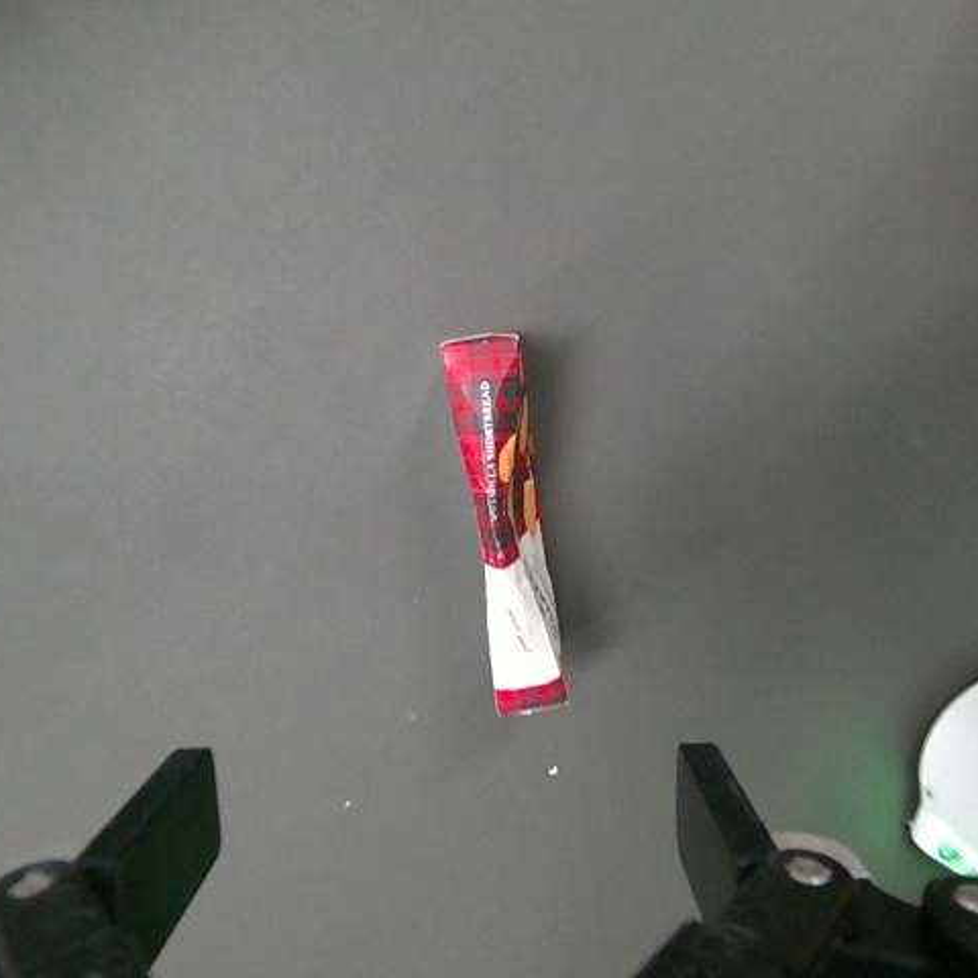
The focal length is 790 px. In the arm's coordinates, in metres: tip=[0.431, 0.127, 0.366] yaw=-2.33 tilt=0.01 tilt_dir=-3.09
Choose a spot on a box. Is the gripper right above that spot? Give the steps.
Box: pixel (508, 520)
Spot straight below the gripper: (469, 511)
Error right in the picture: about 0.021 m
Error up in the picture: about -0.005 m
Picture right, in the arm's axes = (cos(yaw), sin(yaw)) = (cos(-2.33), sin(-2.33)) = (-0.688, -0.725)
Picture up, in the arm's axes = (-sin(yaw), cos(yaw)) = (0.725, -0.688)
Move = error right * picture right + error up * picture up = 0.021 * (-0.688, -0.725) + (-0.005) * (0.725, -0.688) = (-0.018, -0.012) m
Goal = tip + move = (0.431, 0.127) + (-0.018, -0.012) = (0.413, 0.115) m
Distance to move = sqrt((-0.018)^2 + (-0.012)^2) = 0.022 m
Lined up (within 0.02 m)? 0.022 >= 0.02, so no
